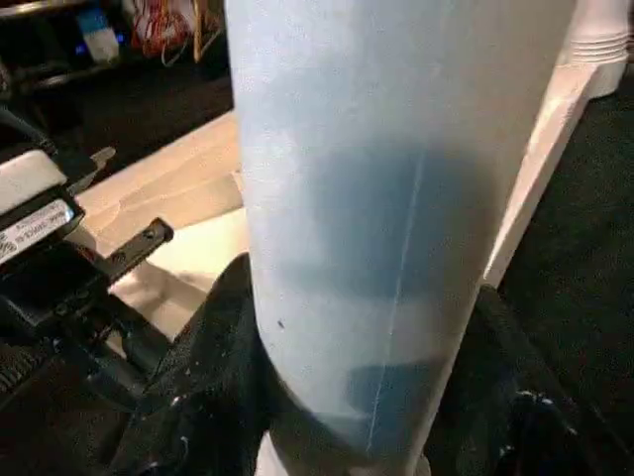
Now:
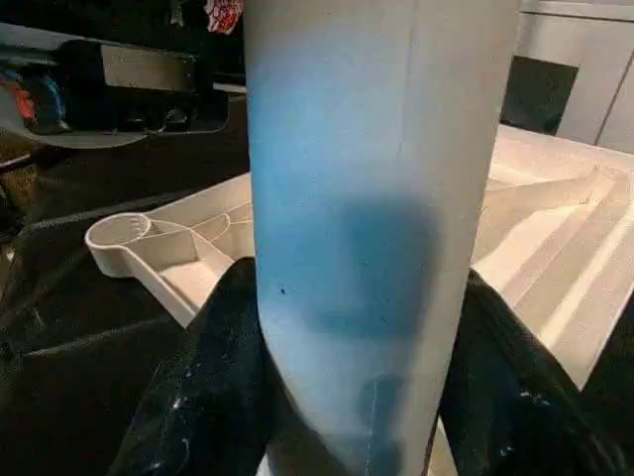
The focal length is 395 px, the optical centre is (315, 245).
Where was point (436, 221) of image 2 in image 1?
moved
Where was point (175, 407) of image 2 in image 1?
on the gripper
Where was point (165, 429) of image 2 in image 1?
on the gripper
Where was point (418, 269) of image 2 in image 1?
moved
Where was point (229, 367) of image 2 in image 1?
on the gripper
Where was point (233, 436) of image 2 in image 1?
on the gripper
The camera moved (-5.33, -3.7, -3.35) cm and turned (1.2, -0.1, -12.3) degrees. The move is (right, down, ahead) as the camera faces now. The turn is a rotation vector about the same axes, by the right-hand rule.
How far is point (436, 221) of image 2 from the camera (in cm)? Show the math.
Match in image 1: it moved, so can't triangulate
Depth by eye ~ 6.0 cm
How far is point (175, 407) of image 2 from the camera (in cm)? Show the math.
Match in image 1: it moves with the camera, so can't triangulate
Depth by eye ~ 5.8 cm
